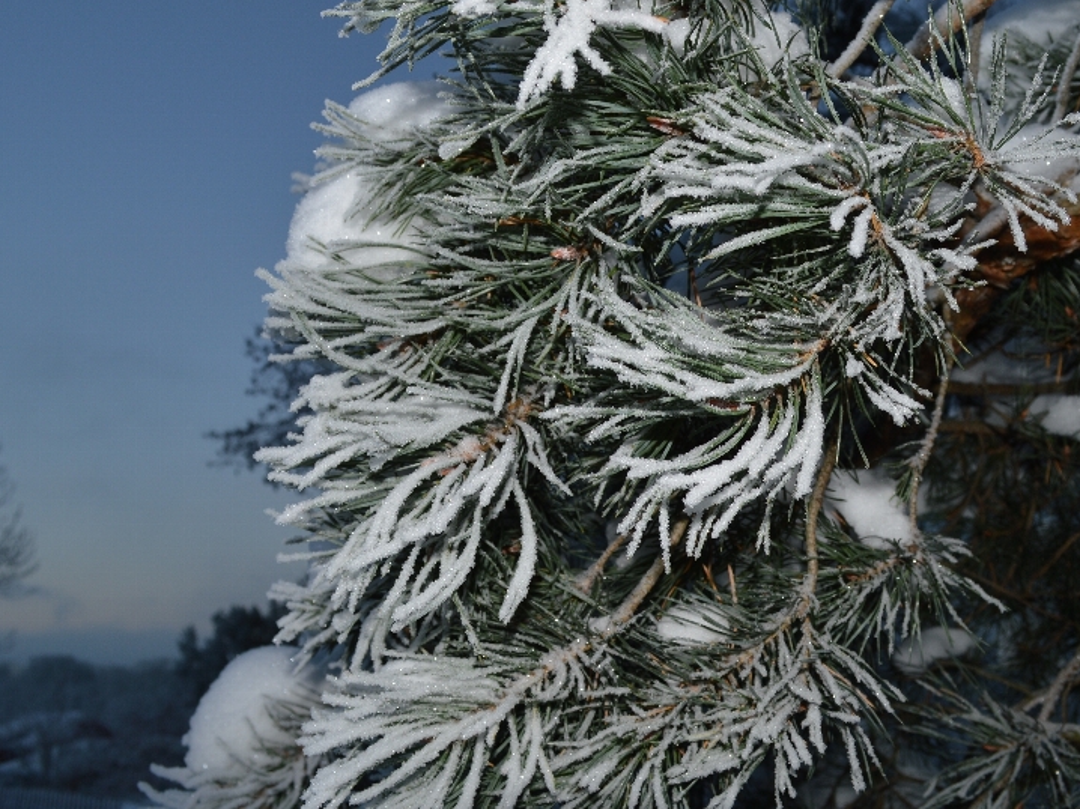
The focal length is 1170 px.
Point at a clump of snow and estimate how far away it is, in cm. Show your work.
Pixel: (342, 229)
Edge pixels: (294, 217), (415, 245)
Apparent size = sqrt((415 - 294)**2 + (245 - 217)**2) = 124 px
Real size ~ 6.8 cm
Depth = focal length * real size / apparent size = 1170 * 6.8 / 124 = 64.2 cm
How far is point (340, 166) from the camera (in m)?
0.65
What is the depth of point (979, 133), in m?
0.48
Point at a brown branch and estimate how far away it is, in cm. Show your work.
Pixel: (640, 588)
Edge pixels: (606, 632), (688, 521)
Apparent size = sqrt((688 - 606)**2 + (632 - 521)**2) = 138 px
Real size ~ 7.2 cm
Depth = focal length * real size / apparent size = 1170 * 7.2 / 138 = 61.0 cm
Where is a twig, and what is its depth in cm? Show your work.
Pixel: (930, 432)
Edge pixels: (915, 534), (946, 321)
Apparent size = sqrt((946 - 915)**2 + (534 - 321)**2) = 215 px
Real size ~ 12.0 cm
Depth = focal length * real size / apparent size = 1170 * 12.0 / 215 = 65.3 cm
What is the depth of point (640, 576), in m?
0.66
